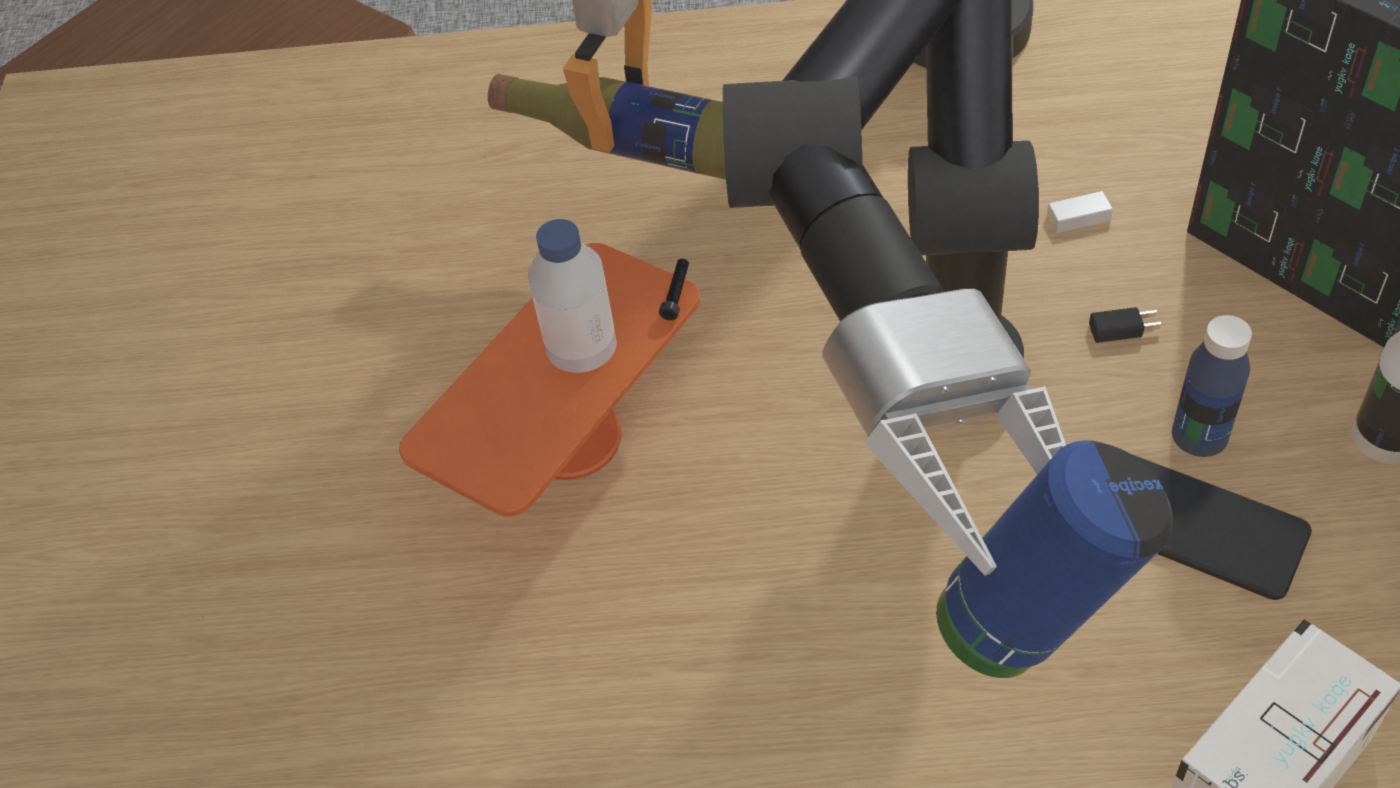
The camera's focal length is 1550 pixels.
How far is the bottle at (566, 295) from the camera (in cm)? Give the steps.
Actual size ≈ 5.2 cm
Endpoints: (534, 302), (606, 288)
Apparent size = √((606 - 534)² + (302 - 288)²) = 73 px
Depth = focal length · actual size / apparent size = 1550 · 5.2 / 73 = 110.4 cm
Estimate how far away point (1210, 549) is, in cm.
111.3
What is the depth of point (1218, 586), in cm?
110.4
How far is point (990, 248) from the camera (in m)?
1.078
